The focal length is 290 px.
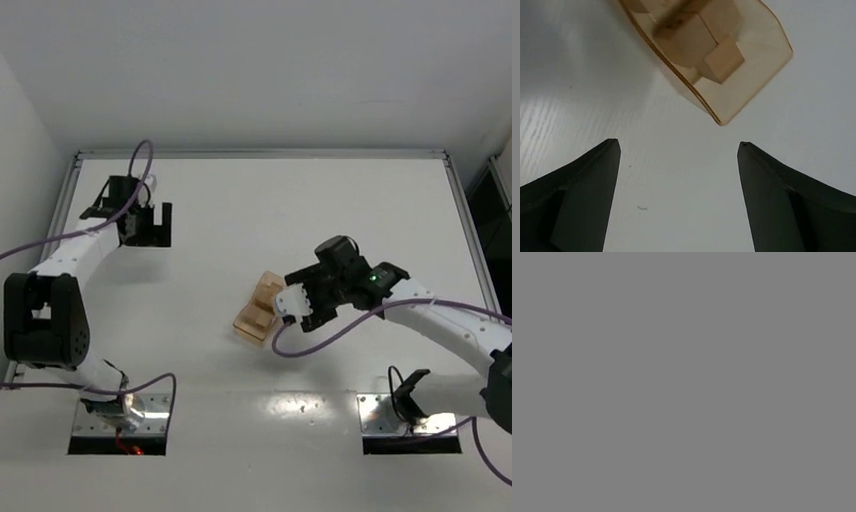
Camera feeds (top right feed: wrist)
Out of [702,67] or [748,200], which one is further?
[702,67]

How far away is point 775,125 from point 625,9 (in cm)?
20.8

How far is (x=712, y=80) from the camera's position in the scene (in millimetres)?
248

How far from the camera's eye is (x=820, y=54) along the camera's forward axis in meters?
0.322

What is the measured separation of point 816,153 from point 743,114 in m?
0.146

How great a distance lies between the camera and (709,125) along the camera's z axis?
0.286 metres

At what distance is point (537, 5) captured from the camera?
0.596 feet

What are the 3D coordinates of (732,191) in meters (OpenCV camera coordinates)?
(0.050, 0.074, 0.335)

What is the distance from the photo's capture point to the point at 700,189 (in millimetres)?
311

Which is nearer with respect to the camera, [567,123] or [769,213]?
[769,213]

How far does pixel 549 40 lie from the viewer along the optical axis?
192 millimetres

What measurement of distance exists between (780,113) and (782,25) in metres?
0.096

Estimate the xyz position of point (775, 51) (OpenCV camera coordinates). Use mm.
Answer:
(89, -75, 291)

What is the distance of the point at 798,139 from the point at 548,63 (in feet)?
0.942

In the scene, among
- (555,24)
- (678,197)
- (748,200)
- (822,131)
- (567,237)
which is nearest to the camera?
(567,237)

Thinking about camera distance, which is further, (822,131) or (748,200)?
(822,131)

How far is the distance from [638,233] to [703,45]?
0.192 meters

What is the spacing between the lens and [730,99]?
286 millimetres

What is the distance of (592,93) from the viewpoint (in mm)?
220

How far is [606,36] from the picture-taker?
20.9 centimetres

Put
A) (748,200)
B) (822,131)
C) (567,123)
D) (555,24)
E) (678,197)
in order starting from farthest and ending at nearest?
1. (822,131)
2. (678,197)
3. (567,123)
4. (555,24)
5. (748,200)

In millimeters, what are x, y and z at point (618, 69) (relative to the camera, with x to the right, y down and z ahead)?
(-55, -44, 223)

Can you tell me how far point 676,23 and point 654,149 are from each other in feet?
0.371
